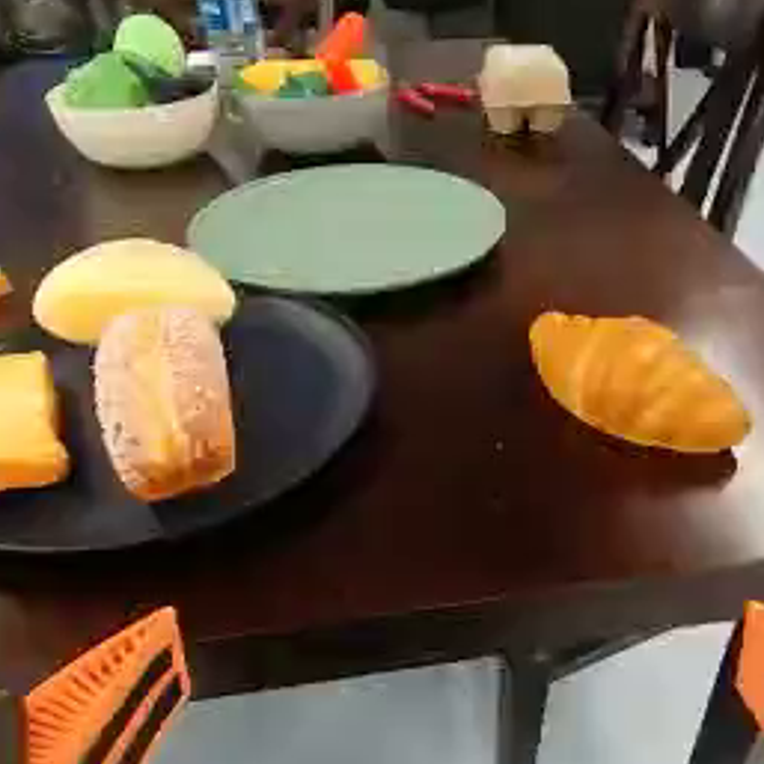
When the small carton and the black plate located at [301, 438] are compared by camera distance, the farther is the small carton.
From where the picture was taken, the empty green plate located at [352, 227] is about 56.6 cm away.
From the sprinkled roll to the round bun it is 12.4 cm.
